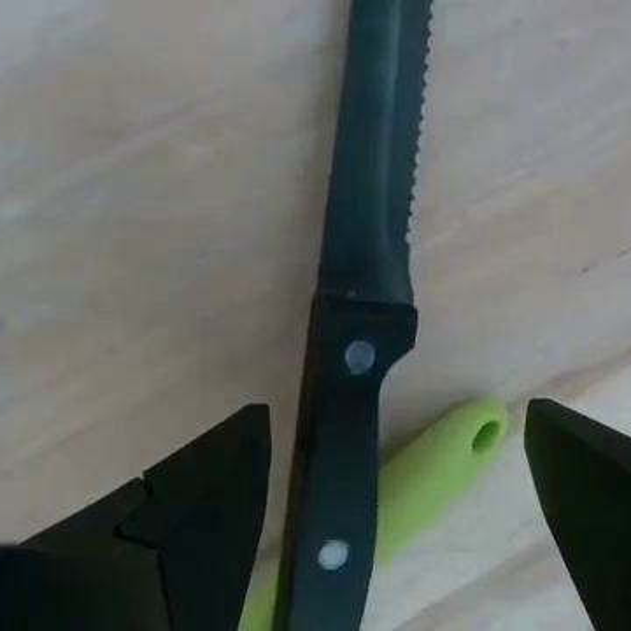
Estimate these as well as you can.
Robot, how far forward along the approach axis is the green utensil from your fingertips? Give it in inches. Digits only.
0.7
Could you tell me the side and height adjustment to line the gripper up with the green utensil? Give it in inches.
right: 0.4 and down: 0.9
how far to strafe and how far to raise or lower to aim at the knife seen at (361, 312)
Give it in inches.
left: 0.2 and up: 0.8
